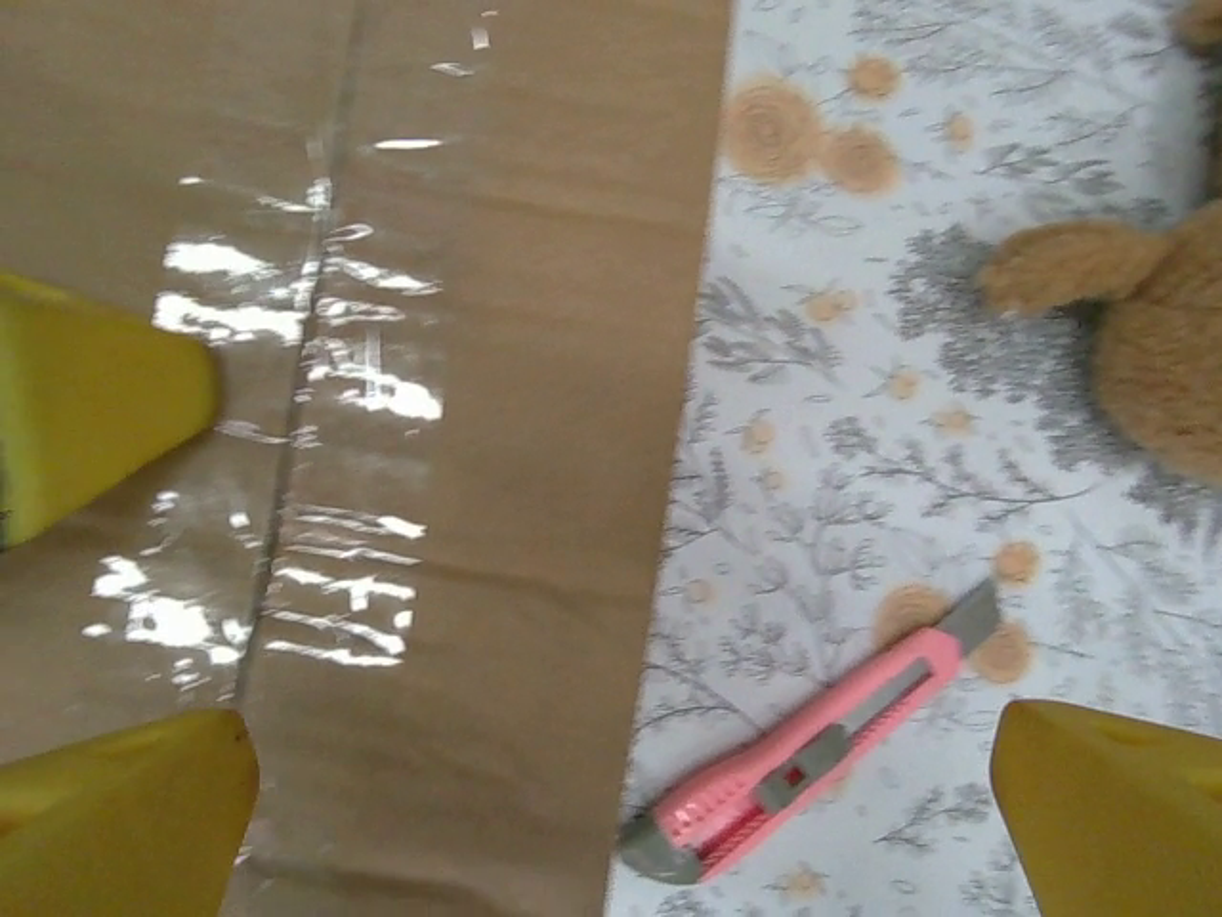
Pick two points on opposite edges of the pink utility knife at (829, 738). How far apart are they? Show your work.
Physical size ~ 18.3 cm
Endpoints: (634, 871), (998, 624)
Size in pixels = sqrt((998 - 634)**2 + (871 - 624)**2) = 440 px
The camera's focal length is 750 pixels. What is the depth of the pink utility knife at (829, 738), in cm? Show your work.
Depth = focal length * physical size / size in pixels = 750 * 18.3 / 440 = 31.2 cm
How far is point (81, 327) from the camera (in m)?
0.103
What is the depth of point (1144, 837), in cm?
6.9
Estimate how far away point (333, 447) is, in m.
0.125
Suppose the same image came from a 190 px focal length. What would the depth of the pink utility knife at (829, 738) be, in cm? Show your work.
Depth = focal length * physical size / size in pixels = 190 * 18.3 / 440 = 7.9 cm
